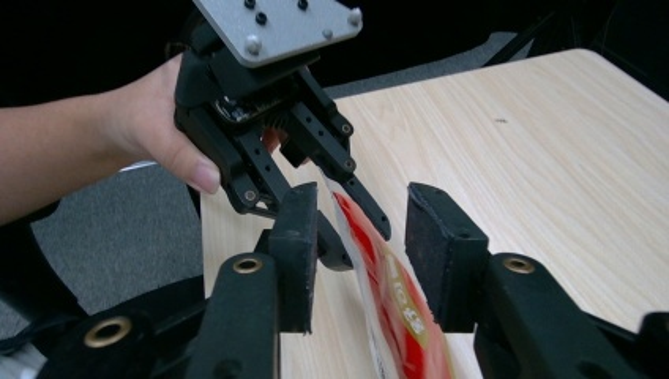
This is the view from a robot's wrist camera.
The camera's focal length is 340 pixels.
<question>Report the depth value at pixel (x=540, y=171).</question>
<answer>About 38.1 cm from the camera.</answer>
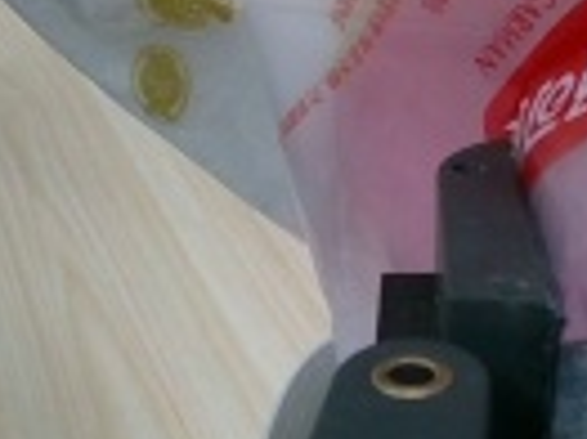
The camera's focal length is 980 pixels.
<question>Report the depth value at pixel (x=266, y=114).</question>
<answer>About 15.8 cm from the camera.</answer>
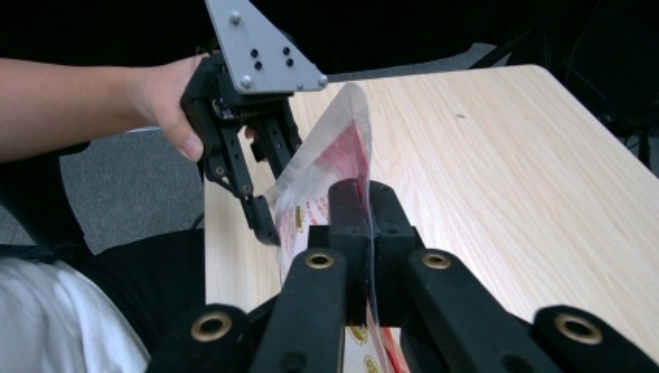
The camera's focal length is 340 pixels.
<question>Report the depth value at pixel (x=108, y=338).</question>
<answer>About 33.0 cm from the camera.</answer>
